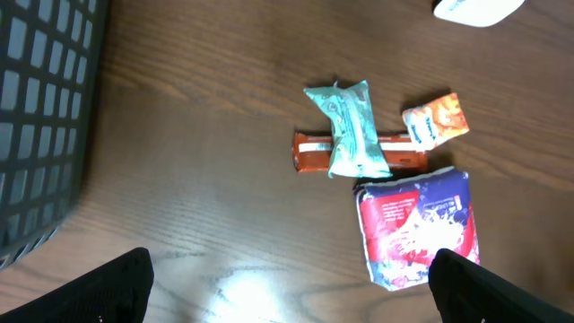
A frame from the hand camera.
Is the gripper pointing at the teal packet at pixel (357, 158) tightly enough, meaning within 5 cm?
No
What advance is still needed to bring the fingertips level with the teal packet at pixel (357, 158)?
Approximately 216 mm
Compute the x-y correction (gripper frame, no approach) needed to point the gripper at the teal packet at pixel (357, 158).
Right 74 mm, down 64 mm
